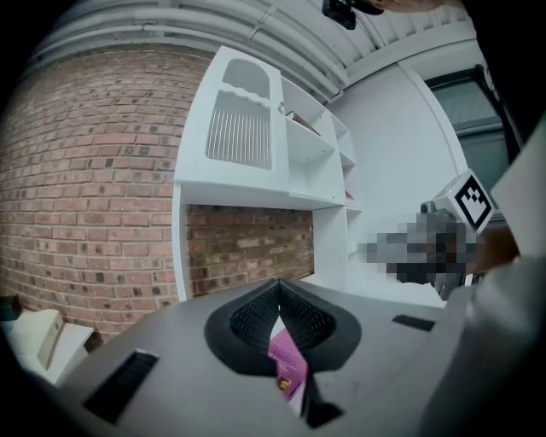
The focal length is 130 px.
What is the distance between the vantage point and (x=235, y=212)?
0.600 metres

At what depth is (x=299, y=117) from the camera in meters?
0.474

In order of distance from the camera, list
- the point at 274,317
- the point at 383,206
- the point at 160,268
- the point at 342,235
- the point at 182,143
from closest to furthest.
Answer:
the point at 274,317
the point at 182,143
the point at 160,268
the point at 342,235
the point at 383,206

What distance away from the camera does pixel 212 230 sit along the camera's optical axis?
53.3 centimetres

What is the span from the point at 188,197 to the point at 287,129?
1.561 feet

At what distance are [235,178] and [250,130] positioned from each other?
0.554 ft

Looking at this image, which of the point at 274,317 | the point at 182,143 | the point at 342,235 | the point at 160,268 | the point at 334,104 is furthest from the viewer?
the point at 334,104

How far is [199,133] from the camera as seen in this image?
0.239 metres

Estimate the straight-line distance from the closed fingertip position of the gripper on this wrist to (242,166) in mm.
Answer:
272

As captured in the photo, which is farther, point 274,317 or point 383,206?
point 383,206

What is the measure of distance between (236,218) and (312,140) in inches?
21.05

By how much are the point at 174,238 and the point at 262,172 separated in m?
0.255

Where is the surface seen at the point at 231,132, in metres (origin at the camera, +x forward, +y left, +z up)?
(0.295, 0.116, 0.223)

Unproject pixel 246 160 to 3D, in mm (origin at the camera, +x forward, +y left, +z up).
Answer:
(315, 77, 148)

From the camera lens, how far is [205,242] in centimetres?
51.1

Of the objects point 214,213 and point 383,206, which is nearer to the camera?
point 214,213

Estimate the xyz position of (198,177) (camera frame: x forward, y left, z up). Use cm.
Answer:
(23.8, 16.0, 8.1)

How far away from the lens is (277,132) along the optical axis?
371mm

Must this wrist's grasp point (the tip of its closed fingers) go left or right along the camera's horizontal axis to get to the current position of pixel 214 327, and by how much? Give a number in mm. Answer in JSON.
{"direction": "left", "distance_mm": 34}

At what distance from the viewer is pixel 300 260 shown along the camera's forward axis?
32.56 inches

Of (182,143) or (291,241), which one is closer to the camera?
(182,143)

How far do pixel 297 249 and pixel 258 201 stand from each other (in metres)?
0.474

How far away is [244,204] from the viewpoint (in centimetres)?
53.8

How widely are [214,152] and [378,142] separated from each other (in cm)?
129.1

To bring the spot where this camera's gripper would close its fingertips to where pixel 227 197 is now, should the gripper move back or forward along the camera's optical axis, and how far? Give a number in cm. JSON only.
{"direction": "forward", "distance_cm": 28.3}

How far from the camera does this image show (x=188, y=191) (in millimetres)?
292

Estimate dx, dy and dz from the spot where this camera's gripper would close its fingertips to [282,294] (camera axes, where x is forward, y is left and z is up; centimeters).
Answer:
(-1.3, 0.2, -1.0)
